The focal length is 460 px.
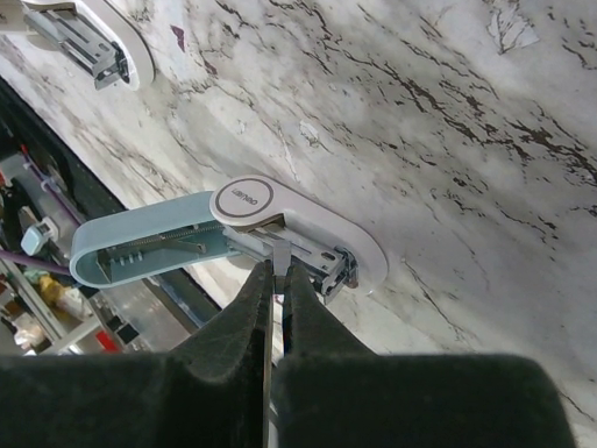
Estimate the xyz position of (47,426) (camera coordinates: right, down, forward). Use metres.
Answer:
(-0.017, 0.013, 0.030)

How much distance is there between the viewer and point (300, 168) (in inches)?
6.06

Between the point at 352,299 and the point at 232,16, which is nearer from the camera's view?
the point at 232,16

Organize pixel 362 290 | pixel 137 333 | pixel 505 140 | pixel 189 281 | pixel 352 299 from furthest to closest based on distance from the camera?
pixel 137 333, pixel 189 281, pixel 352 299, pixel 362 290, pixel 505 140

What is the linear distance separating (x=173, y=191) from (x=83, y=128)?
0.352ft

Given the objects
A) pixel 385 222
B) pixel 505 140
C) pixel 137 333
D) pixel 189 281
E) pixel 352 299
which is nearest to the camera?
pixel 505 140

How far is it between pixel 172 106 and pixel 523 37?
149 millimetres

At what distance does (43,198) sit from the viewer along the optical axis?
2.239ft

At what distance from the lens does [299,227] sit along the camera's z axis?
15.9 centimetres

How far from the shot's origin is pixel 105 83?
0.605 feet

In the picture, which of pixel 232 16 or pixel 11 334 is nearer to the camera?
pixel 232 16

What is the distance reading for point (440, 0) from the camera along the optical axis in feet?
0.282

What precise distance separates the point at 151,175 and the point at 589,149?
0.231 meters

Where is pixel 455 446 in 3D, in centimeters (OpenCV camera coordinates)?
(1.0, 1.4, 2.9)

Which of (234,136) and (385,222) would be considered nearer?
(385,222)

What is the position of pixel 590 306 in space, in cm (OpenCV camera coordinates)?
(6.7, 1.9, 10.4)

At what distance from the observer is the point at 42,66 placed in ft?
0.970

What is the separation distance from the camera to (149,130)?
229 millimetres

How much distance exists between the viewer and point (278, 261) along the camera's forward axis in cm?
14.5

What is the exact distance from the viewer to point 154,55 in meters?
0.179

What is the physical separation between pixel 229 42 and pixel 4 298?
244.5 centimetres

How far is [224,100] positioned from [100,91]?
4.71 inches

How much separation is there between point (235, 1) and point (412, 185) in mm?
72
